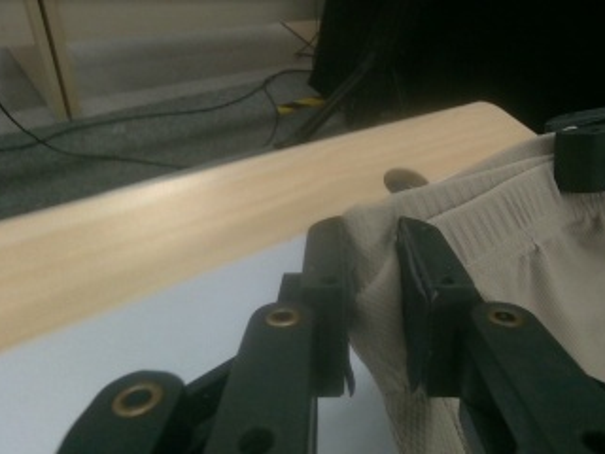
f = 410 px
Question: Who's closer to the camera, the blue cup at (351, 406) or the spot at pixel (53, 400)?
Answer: not in the image

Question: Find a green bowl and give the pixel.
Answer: no green bowl in view

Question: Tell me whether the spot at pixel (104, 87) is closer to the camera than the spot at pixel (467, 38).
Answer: nope

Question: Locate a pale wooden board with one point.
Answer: (165, 227)

